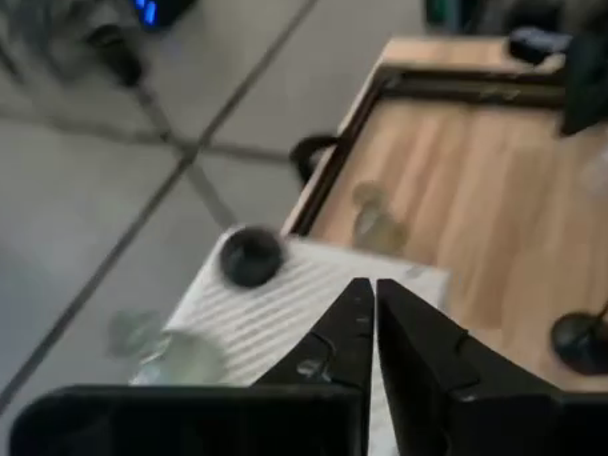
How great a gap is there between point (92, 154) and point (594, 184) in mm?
2551

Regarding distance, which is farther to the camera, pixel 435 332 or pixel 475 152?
pixel 475 152

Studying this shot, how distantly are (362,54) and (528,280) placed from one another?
2.206 metres

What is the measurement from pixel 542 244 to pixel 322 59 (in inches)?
87.83

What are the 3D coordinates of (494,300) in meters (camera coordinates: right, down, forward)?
(0.220, 0.084, 0.485)

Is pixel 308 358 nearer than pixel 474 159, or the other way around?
pixel 308 358

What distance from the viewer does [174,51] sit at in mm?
3044

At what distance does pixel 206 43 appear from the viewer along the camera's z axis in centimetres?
299.6

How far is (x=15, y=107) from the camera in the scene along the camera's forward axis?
311.8 cm

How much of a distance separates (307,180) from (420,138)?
0.634 feet

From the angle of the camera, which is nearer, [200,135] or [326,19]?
[200,135]

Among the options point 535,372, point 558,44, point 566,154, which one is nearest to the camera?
point 558,44

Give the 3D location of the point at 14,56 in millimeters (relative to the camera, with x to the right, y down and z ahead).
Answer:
(-2125, -1258, 3314)

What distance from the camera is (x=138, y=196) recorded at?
2.175 m

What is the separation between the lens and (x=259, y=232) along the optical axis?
425 mm

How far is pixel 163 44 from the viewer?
3.144 meters

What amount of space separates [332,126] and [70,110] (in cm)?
185.8

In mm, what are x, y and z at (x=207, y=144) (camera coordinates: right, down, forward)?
(-498, -432, 2288)

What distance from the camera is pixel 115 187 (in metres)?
2.272

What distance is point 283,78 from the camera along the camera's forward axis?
2484 millimetres

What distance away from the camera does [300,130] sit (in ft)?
7.074

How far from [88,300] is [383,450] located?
181.0 centimetres

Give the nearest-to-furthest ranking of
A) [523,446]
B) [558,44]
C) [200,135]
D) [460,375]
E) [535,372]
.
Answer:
[523,446] < [460,375] < [558,44] < [535,372] < [200,135]
